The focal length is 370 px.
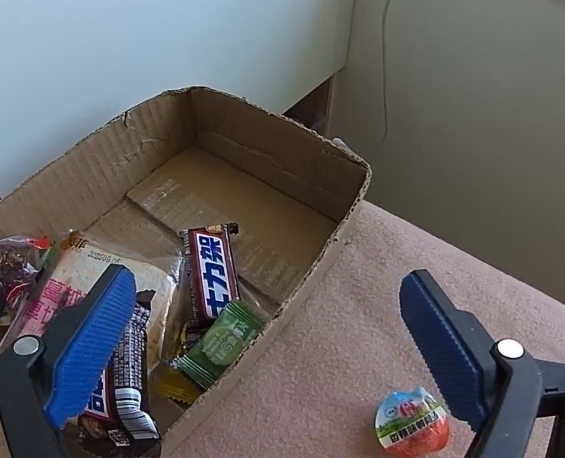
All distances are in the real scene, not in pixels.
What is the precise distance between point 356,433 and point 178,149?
0.246 m

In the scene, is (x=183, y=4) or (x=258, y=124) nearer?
(x=258, y=124)

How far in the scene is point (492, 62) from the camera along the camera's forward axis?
466 millimetres

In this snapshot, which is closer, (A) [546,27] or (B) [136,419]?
(B) [136,419]

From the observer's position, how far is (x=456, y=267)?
0.241 meters

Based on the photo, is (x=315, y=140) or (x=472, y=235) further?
(x=472, y=235)

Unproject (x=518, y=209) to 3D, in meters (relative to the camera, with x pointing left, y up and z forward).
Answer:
(-0.449, 0.019, 0.595)

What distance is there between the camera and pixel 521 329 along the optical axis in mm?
210

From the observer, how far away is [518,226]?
2.013 feet

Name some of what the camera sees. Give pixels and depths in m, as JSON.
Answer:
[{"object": "green sachet", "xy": [224, 343], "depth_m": 0.178}, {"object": "wrapped bread slice", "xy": [65, 290], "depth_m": 0.173}, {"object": "yellow sweet", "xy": [176, 383], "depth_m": 0.181}, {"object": "small orange jelly cup", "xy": [412, 414], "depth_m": 0.168}, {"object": "cardboard box", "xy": [143, 136], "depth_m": 0.257}]

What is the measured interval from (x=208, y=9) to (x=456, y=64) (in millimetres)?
411

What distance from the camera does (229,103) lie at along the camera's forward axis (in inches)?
9.83

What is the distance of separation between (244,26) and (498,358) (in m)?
0.409

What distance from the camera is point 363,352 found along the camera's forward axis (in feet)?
0.673

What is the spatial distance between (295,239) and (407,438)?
14.8cm

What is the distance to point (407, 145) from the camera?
66.5cm

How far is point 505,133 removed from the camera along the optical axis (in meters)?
0.526

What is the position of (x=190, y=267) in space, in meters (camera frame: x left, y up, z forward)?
(0.052, -0.023, 0.207)
